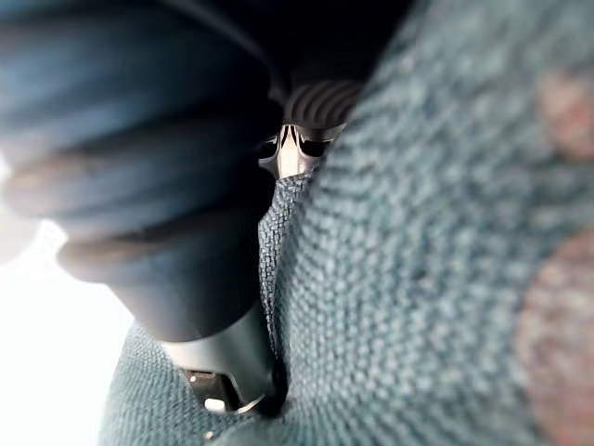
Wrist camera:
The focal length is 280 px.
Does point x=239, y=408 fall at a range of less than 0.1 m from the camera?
Yes.
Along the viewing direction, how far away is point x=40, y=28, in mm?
The camera is 33 mm from point x=40, y=28.
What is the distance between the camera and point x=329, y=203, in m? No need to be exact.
Point x=329, y=203 sits about 0.06 m away.
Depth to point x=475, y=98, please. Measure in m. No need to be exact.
Maybe 0.04 m.
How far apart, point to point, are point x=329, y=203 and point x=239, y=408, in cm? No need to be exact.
I get 6 cm.
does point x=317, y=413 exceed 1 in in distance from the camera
Yes.
